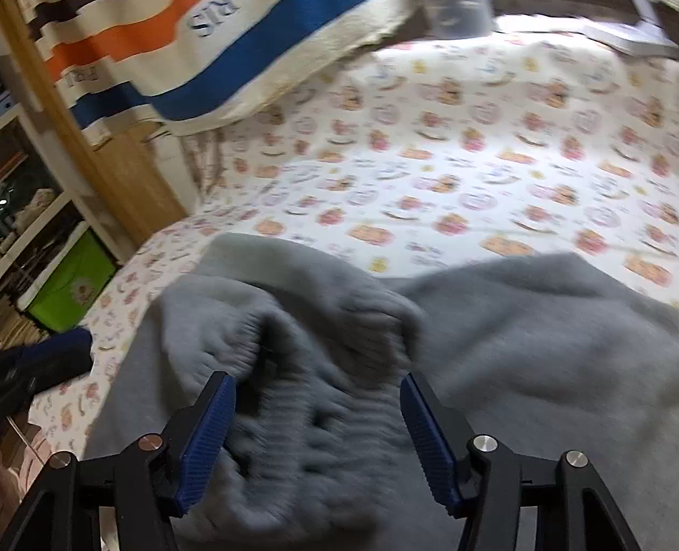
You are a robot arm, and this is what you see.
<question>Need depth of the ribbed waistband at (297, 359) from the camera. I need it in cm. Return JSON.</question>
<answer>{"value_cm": 17.7}</answer>
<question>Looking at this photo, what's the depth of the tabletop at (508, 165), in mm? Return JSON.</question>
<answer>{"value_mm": 337}</answer>
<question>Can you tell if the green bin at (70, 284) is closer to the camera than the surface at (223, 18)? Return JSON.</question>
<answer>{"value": false}</answer>
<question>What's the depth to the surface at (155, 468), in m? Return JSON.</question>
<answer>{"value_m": 0.060}</answer>
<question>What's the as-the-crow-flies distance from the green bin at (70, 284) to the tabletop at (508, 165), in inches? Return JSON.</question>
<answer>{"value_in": 56.4}</answer>
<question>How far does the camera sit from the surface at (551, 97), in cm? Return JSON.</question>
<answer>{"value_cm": 28.5}</answer>
